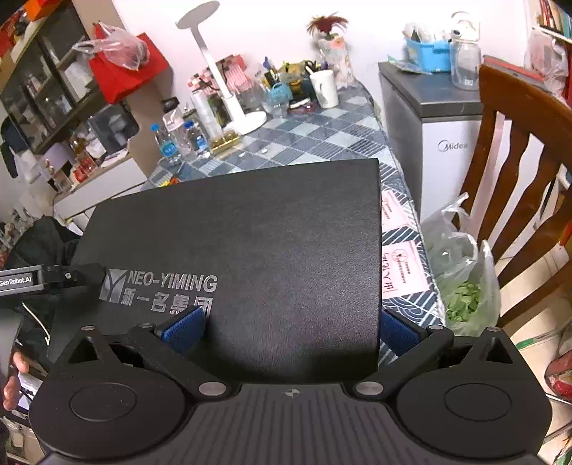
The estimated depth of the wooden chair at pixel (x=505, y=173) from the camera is 0.431 meters.
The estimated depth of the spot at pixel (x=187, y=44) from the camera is 0.893 meters.
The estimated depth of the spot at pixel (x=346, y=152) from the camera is 0.616 meters.
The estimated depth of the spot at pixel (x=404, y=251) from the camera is 0.399 meters.
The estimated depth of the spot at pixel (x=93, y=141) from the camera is 1.103 meters.
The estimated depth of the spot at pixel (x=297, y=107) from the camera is 0.874 meters.
